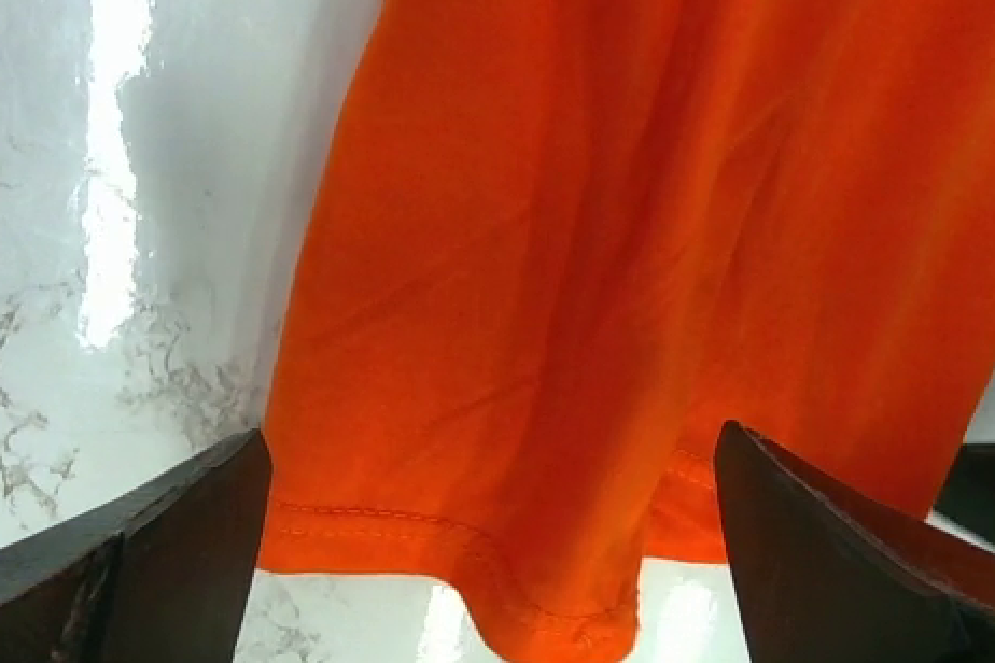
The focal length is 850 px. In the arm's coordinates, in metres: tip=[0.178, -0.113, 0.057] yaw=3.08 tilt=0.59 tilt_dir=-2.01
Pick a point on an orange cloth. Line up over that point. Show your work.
Orange cloth: pixel (731, 119)
Where the gripper would land: (447, 375)
Error right in the picture ≈ 0.060 m
Error up in the picture ≈ 0.054 m
Picture right, in the arm's axes = (cos(yaw), sin(yaw)) = (cos(3.08), sin(3.08)) = (-0.998, 0.062)
Picture up, in the arm's axes = (-sin(yaw), cos(yaw)) = (-0.062, -0.998)
Move = error right × picture right + error up × picture up = 0.060 × (-0.998, 0.062) + 0.054 × (-0.062, -0.998) = (-0.063, -0.050) m
Target = tip + move = (0.178, -0.113) + (-0.063, -0.050) = (0.115, -0.163) m
Distance to move = √((-0.063)² + (-0.050)²) = 0.080 m
Lined up before the move (within 0.02 m)? 0.080 ≥ 0.02, so no
